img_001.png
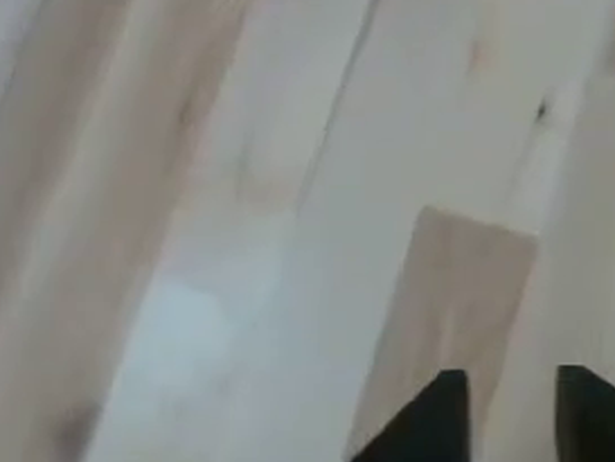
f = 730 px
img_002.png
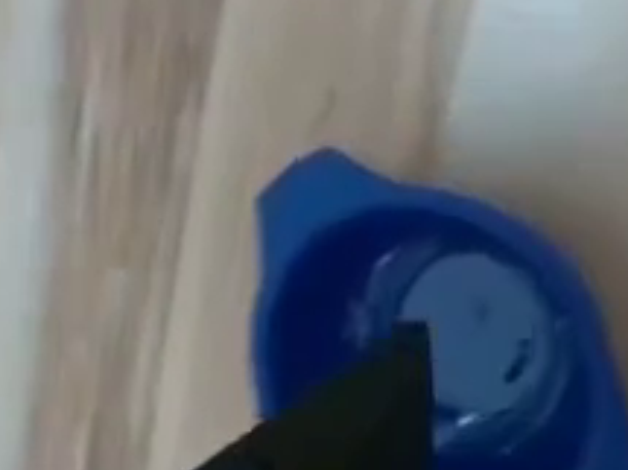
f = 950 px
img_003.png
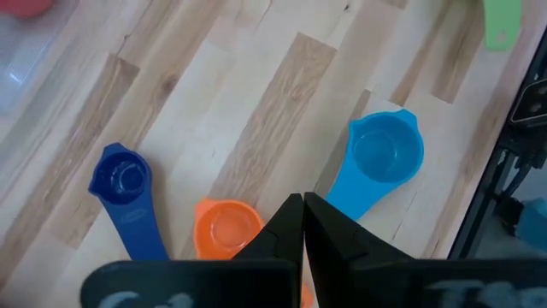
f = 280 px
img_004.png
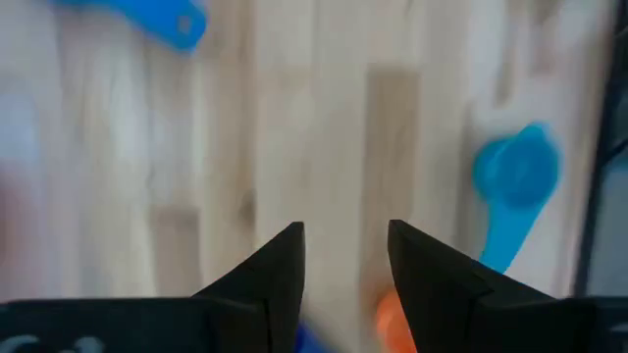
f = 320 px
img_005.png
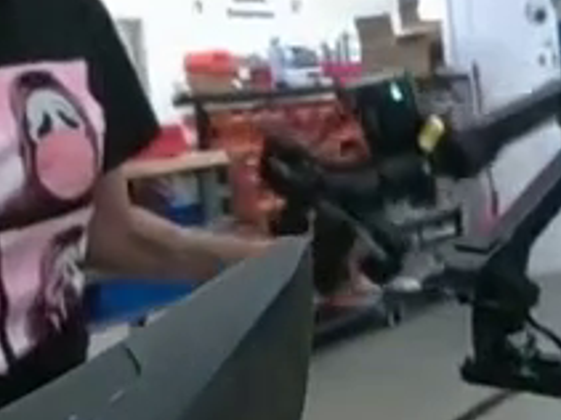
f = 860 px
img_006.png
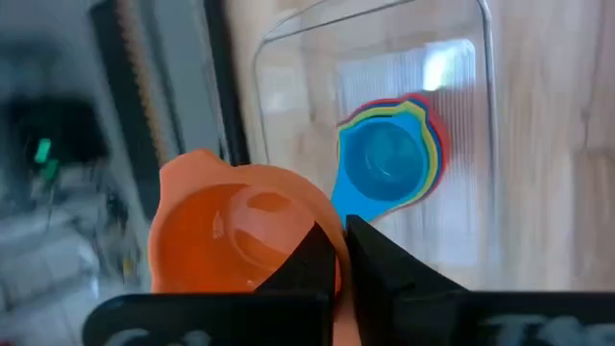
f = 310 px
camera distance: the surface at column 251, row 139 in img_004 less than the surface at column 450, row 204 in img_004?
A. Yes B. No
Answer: A.
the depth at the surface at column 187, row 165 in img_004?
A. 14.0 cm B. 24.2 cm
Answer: B.
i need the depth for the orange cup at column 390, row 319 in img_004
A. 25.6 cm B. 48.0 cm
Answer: A.
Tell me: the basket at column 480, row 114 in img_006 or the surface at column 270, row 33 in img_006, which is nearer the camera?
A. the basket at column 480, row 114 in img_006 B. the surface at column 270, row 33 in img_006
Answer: A.
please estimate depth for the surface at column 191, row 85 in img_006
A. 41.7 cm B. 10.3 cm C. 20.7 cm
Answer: A.
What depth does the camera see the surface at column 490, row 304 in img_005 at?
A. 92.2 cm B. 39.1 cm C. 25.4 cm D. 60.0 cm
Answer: A.
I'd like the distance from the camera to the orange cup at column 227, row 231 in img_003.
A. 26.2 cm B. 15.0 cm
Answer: A.
